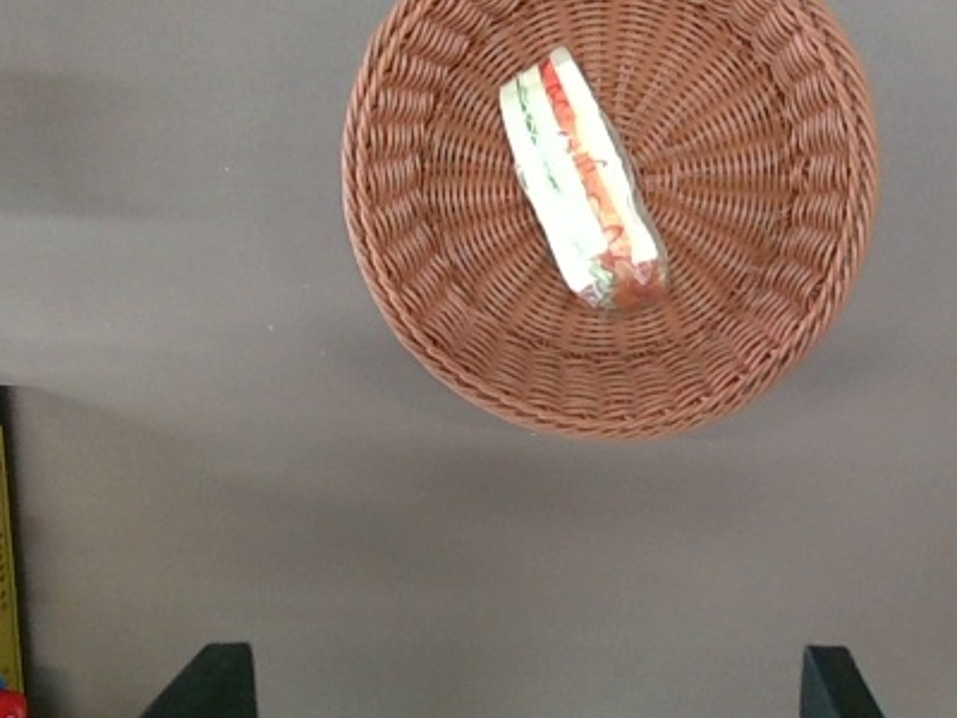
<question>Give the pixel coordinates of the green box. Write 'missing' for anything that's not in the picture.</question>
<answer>missing</answer>
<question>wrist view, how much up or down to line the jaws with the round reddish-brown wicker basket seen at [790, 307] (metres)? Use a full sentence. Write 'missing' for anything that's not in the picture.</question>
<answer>From the hand camera's perspective, the round reddish-brown wicker basket seen at [790, 307] is offset from the gripper centerline by 0.021 m up.</answer>
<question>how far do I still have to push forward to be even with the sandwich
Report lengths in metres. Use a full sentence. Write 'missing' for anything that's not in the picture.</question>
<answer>The axial distance from the jaws to the sandwich is 0.323 m.</answer>
